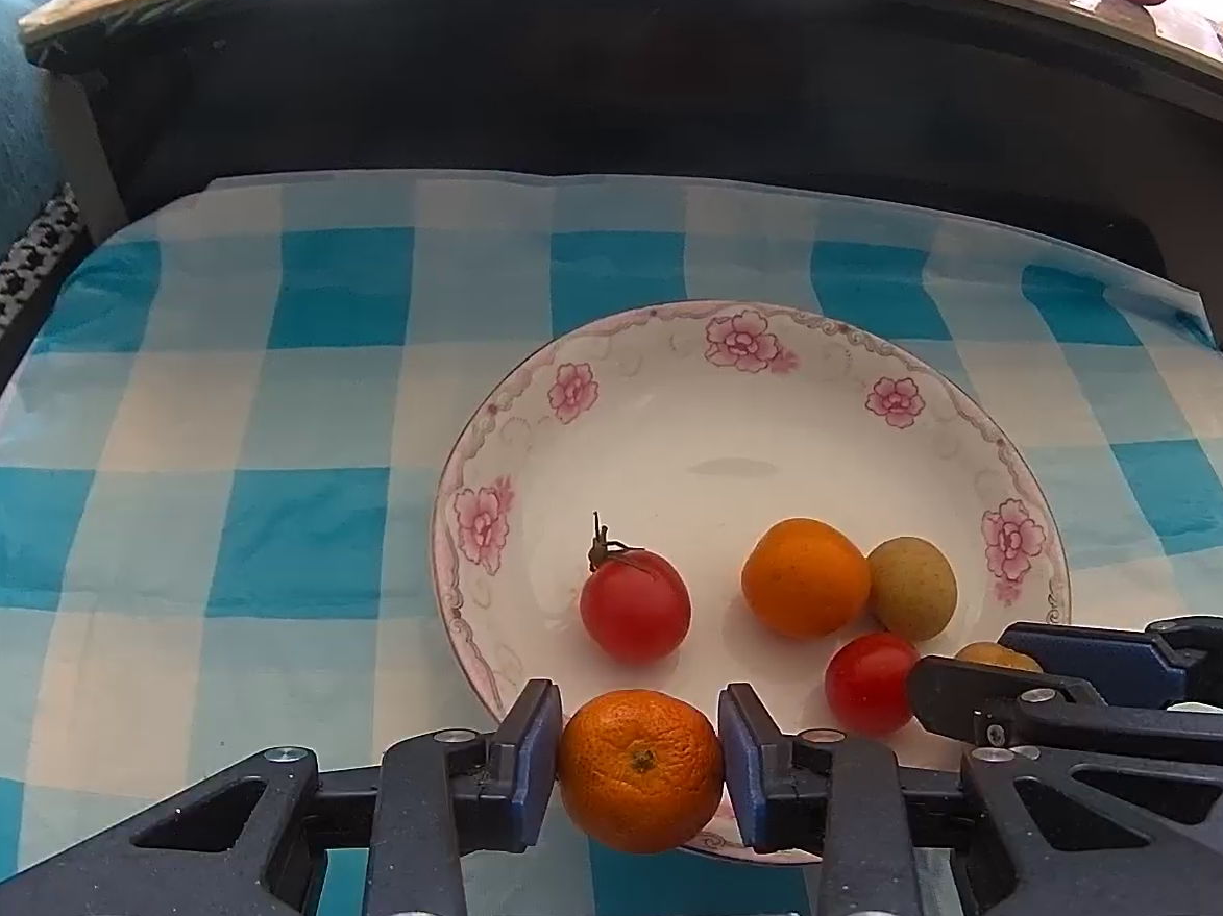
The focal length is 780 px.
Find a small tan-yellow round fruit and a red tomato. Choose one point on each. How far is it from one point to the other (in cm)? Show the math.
Small tan-yellow round fruit: at (912, 582), depth ≈ 20.7 cm
Red tomato: at (635, 600), depth ≈ 19.9 cm
Offset across the image ≈ 7.6 cm
Depth offset = 20.7 - 19.9 = 0.8 cm
Straight-line distance = √(offset across the image² + depth offset²) = √(7.6² + 0.8²) = 7.6 cm
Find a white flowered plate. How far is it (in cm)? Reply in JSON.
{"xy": [692, 422], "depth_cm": 25.6}
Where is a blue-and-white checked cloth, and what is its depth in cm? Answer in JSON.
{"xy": [177, 572], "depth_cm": 21.2}
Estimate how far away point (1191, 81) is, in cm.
23.1
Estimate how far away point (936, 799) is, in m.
0.093
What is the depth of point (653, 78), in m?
0.256
